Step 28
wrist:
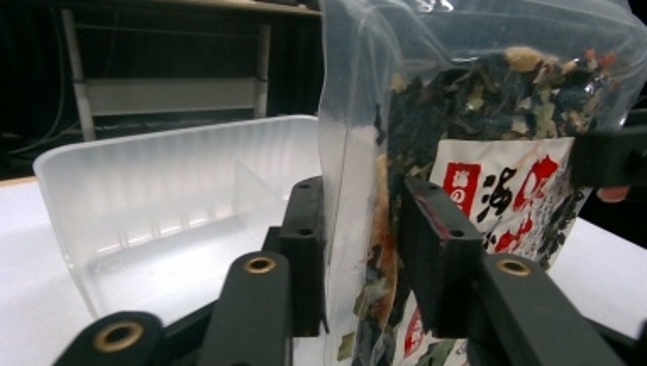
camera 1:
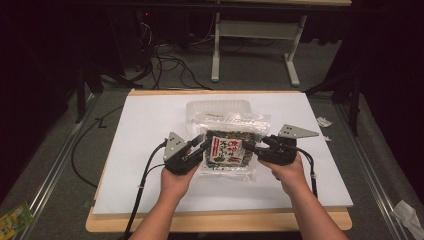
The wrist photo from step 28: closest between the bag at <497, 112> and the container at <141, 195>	The bag
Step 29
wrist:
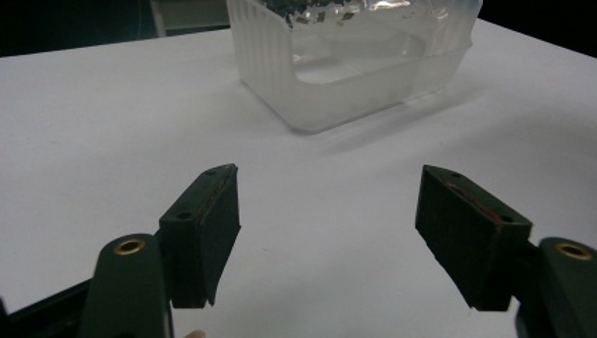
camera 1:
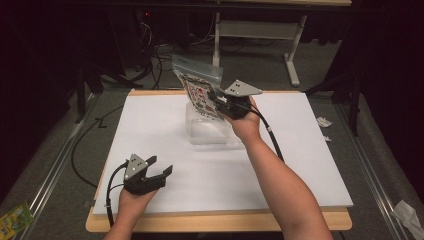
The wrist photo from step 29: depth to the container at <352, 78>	0.242 meters
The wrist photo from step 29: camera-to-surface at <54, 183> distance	0.213 meters
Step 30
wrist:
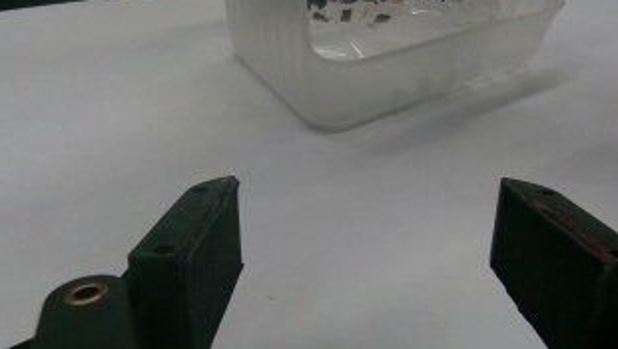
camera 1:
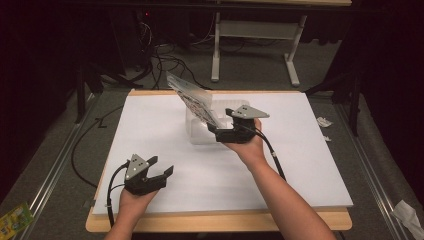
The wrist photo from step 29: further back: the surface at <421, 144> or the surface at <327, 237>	The surface at <421, 144>
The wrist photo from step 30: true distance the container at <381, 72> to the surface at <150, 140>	0.139 meters
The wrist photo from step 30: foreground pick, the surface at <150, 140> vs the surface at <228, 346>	The surface at <228, 346>
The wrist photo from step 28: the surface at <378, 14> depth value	0.083 meters
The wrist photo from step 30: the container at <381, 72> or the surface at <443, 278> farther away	The container at <381, 72>
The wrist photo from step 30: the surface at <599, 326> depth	0.069 meters
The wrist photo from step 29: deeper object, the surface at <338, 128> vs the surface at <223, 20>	The surface at <223, 20>
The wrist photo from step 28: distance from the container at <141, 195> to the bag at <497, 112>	0.268 meters
